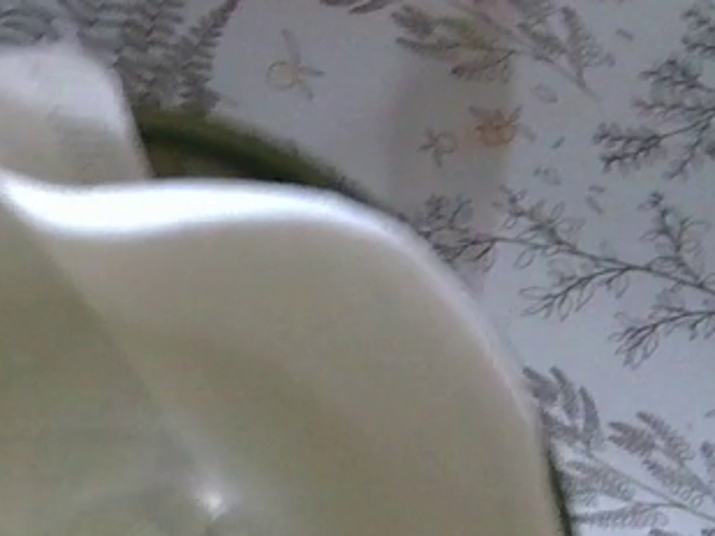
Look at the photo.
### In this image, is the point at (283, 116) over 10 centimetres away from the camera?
Yes.

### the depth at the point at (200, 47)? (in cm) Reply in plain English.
Close to 26.9 centimetres.

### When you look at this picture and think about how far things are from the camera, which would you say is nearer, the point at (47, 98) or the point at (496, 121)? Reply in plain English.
The point at (47, 98), by the look of it.

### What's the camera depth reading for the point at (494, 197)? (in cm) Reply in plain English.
The depth is 26.1 centimetres.

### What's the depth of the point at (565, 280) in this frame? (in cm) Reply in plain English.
Close to 25.9 centimetres.

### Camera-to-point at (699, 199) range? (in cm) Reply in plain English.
Maybe 25.7 centimetres.

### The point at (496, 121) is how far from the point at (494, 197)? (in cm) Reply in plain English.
About 2.2 centimetres apart.

